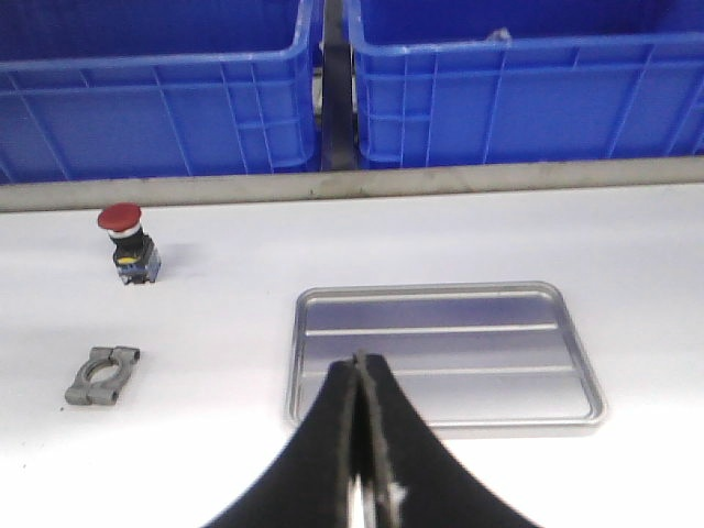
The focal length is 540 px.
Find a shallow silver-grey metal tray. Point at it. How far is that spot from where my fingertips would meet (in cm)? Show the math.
Where the fingertips would meet: at (362, 400), depth ≈ 11.7 cm
Shallow silver-grey metal tray: at (482, 356), depth ≈ 43.8 cm
Ahead = object depth − fingertip depth = 43.8 − 11.7 = 32.1 cm
Right of the fingertips ≈ 10.5 cm
Down from the fingertips ≈ 5.3 cm
Straight-line distance = √(ahead² + right² + down²) = √(32.1² + 10.5² + 5.3²) = 34.2 cm
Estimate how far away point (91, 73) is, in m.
0.52
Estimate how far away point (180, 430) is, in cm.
40.5
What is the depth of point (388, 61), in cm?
50.6
